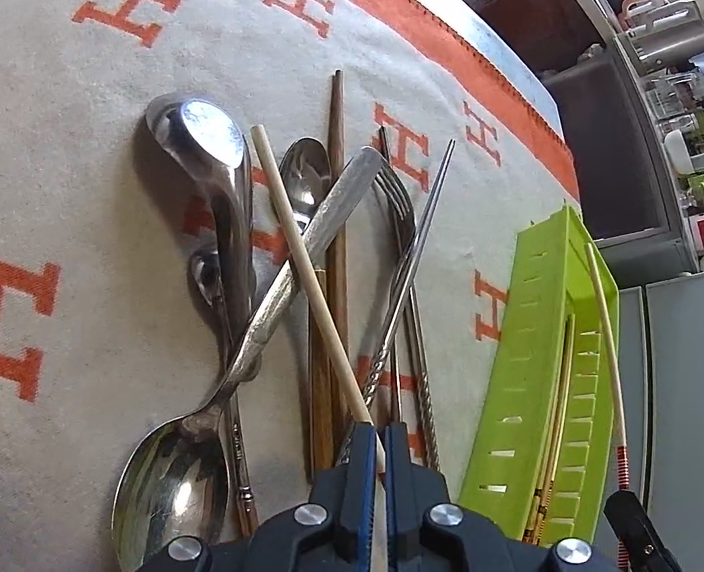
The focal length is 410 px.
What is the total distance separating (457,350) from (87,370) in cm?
18.7

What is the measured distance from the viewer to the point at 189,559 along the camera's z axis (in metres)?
0.061

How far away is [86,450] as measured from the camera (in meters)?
0.106

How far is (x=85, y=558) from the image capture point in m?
0.093

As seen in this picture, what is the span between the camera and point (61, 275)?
11.4cm

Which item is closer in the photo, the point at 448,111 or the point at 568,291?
the point at 448,111

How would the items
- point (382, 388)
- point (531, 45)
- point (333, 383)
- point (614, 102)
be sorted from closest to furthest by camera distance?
point (333, 383) → point (382, 388) → point (614, 102) → point (531, 45)

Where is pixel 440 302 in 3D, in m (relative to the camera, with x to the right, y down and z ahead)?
(0.050, 0.009, 0.227)

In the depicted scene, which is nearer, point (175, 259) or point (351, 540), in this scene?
point (351, 540)

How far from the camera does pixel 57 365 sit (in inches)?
4.21

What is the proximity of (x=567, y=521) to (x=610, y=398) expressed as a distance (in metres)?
0.103

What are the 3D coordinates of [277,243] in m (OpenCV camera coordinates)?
(-0.031, -0.018, 0.171)

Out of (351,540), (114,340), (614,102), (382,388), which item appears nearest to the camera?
(351,540)

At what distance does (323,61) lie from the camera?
21.1 cm

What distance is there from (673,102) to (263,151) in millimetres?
1129

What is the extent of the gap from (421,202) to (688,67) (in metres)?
1.271

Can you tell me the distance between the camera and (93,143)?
0.127 m

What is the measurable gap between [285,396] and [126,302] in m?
0.071

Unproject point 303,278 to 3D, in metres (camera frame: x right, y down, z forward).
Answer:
(-0.018, -0.003, 0.154)

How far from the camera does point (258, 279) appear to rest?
16.2 centimetres

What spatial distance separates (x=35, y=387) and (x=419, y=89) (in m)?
0.277

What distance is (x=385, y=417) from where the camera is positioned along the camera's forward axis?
0.185 metres

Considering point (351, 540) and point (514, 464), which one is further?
point (514, 464)
